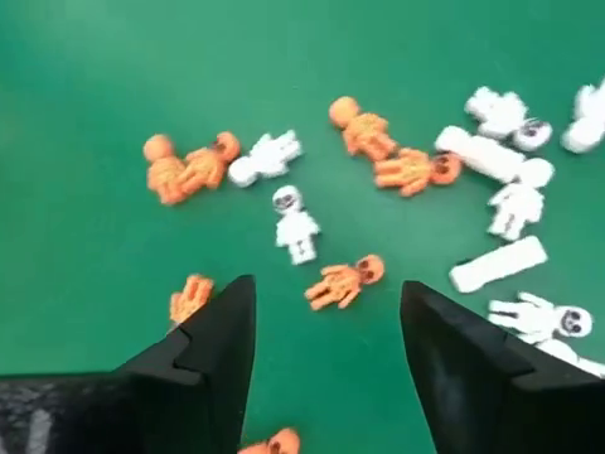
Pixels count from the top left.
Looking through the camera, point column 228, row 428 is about 7.9 cm away.
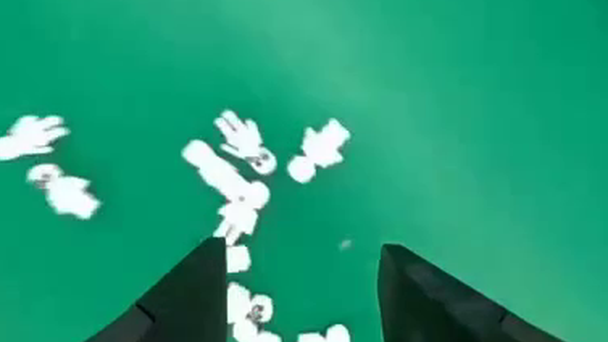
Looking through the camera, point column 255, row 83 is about 29.0 cm away.
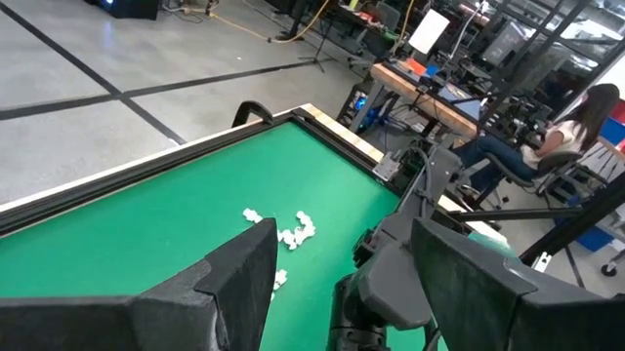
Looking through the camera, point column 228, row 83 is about 262.6 cm away.
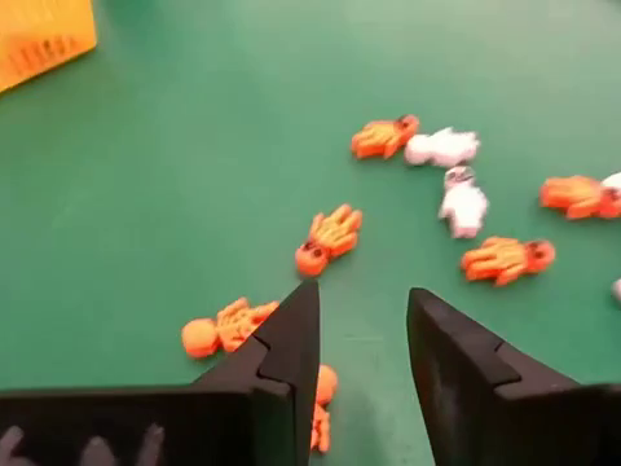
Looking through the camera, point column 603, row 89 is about 25.2 cm away.
